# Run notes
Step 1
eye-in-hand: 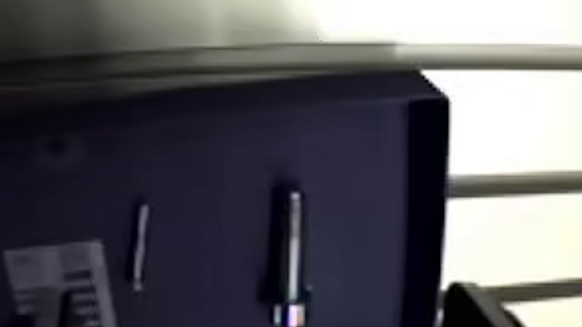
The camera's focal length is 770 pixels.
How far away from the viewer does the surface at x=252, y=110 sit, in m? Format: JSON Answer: {"estimate_m": 0.235}
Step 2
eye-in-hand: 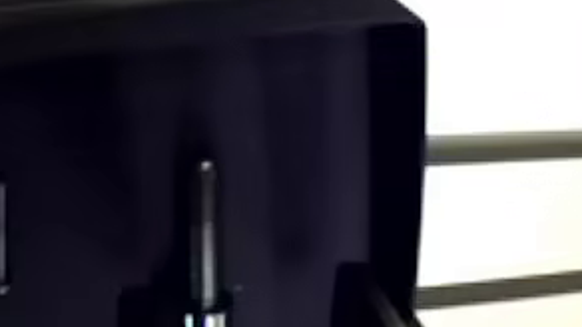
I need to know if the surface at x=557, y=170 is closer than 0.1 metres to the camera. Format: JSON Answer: {"estimate": false}
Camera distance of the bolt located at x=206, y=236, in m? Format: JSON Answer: {"estimate_m": 0.190}
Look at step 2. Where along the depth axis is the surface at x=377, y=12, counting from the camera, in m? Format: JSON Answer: {"estimate_m": 0.162}
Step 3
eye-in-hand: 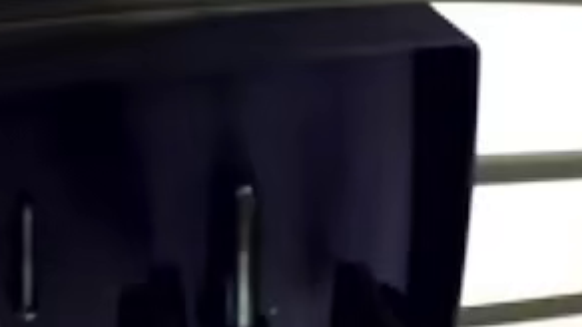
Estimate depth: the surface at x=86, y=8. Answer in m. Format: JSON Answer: {"estimate_m": 0.167}
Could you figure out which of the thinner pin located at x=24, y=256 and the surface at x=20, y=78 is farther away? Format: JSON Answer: {"estimate": "thinner pin located at x=24, y=256"}
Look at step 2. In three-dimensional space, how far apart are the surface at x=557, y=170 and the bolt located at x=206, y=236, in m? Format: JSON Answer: {"estimate_m": 0.108}
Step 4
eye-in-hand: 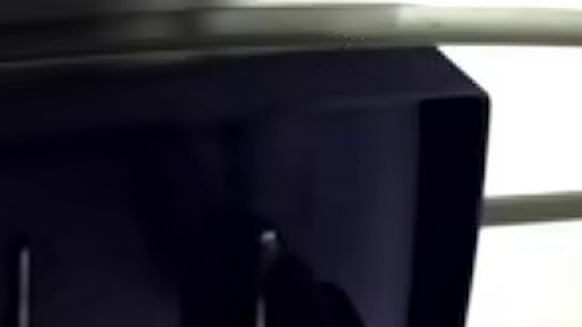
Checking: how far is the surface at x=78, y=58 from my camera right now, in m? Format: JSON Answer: {"estimate_m": 0.162}
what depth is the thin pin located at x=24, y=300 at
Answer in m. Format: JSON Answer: {"estimate_m": 0.171}
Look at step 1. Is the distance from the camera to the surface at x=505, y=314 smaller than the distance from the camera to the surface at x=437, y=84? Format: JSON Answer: {"estimate": true}
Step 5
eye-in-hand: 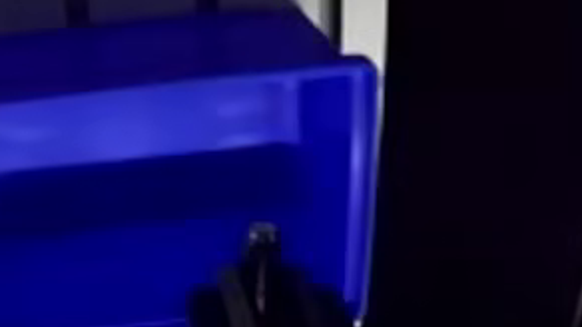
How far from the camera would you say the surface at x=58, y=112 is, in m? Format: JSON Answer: {"estimate_m": 0.295}
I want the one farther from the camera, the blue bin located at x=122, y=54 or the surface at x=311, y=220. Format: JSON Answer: {"estimate": "surface at x=311, y=220"}
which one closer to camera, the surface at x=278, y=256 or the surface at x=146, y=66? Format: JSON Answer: {"estimate": "surface at x=278, y=256"}
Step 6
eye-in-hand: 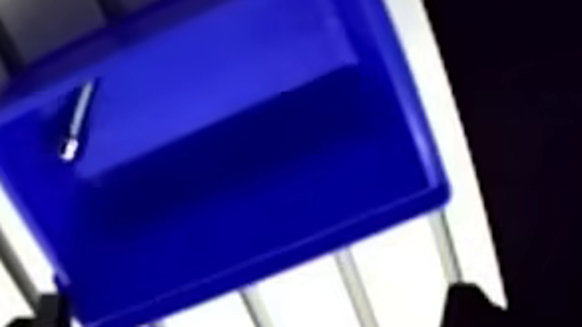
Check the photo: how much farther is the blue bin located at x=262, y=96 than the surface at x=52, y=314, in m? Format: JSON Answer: {"estimate_m": 0.188}
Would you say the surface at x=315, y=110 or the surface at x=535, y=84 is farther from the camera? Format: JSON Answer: {"estimate": "surface at x=535, y=84"}
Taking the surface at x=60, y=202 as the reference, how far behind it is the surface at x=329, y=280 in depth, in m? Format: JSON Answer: {"estimate_m": 0.054}
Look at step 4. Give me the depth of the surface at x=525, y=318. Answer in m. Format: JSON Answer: {"estimate_m": 0.220}
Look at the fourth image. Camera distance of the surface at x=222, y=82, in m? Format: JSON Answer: {"estimate_m": 0.155}
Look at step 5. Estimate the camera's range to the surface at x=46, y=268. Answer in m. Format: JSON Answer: {"estimate_m": 0.290}
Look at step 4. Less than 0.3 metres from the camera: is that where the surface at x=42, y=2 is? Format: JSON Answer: {"estimate": true}
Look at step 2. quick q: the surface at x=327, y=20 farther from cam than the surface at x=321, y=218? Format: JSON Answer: {"estimate": false}
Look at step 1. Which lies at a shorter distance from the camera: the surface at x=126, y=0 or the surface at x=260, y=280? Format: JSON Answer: {"estimate": "surface at x=126, y=0"}
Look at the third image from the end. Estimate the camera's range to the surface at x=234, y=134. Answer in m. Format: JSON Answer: {"estimate_m": 0.167}
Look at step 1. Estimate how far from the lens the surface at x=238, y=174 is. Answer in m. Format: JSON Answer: {"estimate_m": 0.261}
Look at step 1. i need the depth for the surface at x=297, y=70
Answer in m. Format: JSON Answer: {"estimate_m": 0.261}
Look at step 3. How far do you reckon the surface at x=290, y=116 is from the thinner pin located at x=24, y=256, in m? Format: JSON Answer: {"estimate_m": 0.072}
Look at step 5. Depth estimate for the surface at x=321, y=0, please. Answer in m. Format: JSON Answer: {"estimate_m": 0.311}
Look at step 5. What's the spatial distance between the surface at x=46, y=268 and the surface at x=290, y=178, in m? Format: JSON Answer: {"estimate_m": 0.109}
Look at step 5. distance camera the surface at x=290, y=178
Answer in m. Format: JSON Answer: {"estimate_m": 0.330}
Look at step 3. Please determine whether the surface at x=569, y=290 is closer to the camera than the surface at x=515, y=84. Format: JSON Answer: {"estimate": false}
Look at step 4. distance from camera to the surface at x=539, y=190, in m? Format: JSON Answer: {"estimate_m": 0.200}
